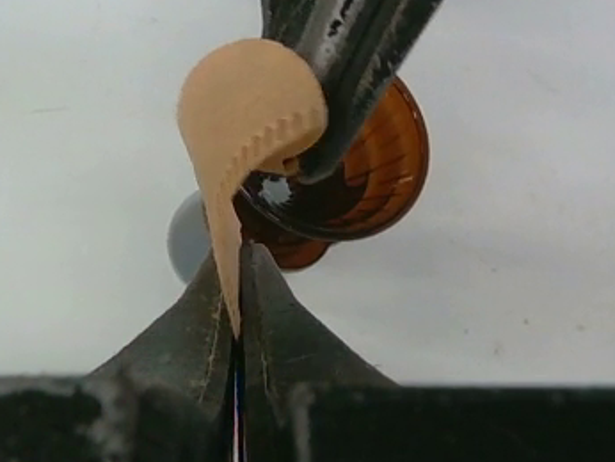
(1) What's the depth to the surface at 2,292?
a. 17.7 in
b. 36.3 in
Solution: a
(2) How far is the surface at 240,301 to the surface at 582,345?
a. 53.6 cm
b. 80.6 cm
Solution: a
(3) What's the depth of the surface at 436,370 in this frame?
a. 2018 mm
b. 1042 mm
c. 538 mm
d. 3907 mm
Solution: c
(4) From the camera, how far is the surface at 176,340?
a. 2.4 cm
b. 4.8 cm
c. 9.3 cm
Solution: c
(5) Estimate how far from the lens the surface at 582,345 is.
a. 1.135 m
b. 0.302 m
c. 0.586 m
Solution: c
